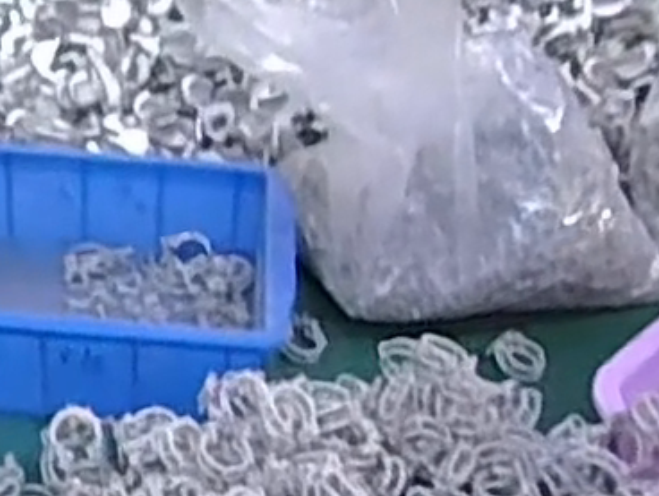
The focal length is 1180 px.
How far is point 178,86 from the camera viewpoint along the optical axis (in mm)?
825

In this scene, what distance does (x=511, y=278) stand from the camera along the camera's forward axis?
2.250 feet

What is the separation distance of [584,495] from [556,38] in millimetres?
434

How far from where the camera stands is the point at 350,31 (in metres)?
0.720

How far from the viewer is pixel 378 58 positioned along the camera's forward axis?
713 mm

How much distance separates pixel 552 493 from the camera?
1.812 ft

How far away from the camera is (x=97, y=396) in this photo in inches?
23.55

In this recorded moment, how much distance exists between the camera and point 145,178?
715mm

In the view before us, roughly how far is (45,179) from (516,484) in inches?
13.24

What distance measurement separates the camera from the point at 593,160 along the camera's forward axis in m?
0.725

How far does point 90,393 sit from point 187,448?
0.094 meters

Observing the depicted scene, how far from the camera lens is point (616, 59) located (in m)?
0.881

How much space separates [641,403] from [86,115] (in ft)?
1.416

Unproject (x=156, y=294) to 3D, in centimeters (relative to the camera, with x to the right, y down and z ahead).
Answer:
(-10.3, 2.8, 69.8)

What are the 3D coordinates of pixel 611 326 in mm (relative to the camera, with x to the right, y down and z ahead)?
(167, 48, 737)

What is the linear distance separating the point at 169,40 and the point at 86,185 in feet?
0.589

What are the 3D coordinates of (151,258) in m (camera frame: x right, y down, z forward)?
(-0.109, 0.006, 0.719)

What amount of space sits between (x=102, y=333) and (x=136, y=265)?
13.5 centimetres
